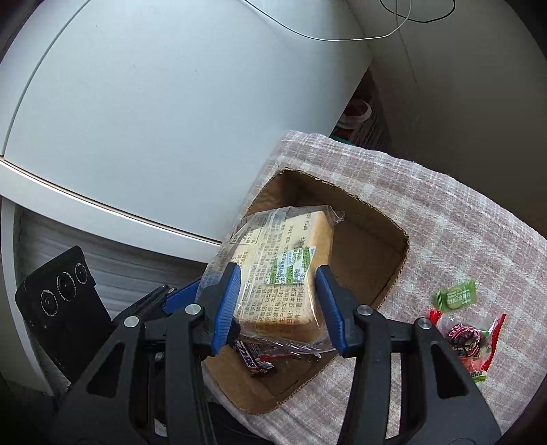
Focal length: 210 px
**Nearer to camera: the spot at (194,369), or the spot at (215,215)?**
The spot at (194,369).

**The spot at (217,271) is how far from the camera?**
Approx. 5.9 inches.

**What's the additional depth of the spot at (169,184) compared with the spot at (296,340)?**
Approx. 6.2 inches.

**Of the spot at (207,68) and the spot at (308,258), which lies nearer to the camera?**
The spot at (308,258).

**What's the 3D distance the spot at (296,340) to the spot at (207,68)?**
Approx. 12.3 inches.

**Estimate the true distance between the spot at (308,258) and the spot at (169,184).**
Approx. 9.0 inches.

